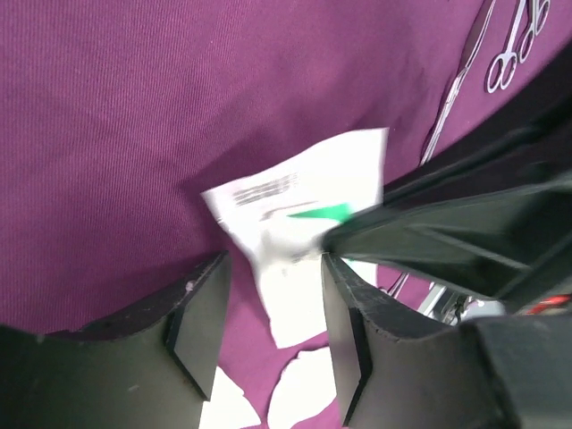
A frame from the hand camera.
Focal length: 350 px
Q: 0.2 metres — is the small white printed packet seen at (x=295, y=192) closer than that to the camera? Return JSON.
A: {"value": true}
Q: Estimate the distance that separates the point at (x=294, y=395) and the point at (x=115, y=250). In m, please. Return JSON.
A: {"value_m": 0.165}
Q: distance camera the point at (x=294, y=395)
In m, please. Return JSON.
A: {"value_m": 0.227}
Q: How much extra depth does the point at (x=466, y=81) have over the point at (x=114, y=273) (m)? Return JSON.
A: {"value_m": 0.126}
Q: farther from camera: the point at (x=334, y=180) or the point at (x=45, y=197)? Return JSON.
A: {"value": "point at (x=334, y=180)"}
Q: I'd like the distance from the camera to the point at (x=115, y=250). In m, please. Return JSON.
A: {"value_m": 0.114}
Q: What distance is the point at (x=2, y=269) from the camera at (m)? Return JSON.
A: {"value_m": 0.094}
